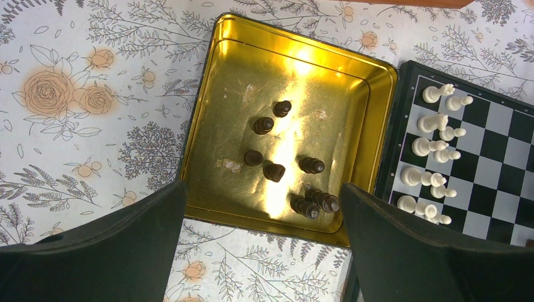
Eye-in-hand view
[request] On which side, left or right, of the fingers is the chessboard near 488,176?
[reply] Measured against the claw, the chessboard near 488,176 lies right.
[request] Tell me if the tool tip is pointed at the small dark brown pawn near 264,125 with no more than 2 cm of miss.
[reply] No.
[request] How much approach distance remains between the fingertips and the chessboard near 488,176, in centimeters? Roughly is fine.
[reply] The approach-axis offset between the TCP and the chessboard near 488,176 is 9 cm.
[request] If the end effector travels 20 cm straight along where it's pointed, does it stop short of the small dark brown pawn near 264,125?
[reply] No.
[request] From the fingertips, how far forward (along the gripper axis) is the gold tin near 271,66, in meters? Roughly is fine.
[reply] Ignoring sideways offset, the gold tin near 271,66 is ahead of the fingertips along the gripper's pointing direction by 0.16 m.
